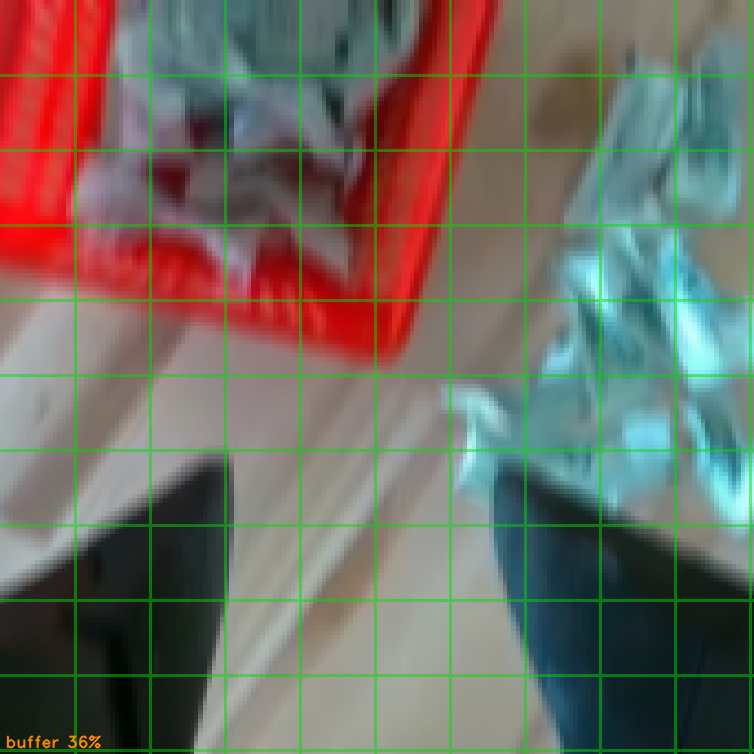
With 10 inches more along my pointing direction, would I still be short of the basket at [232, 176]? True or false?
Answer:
false
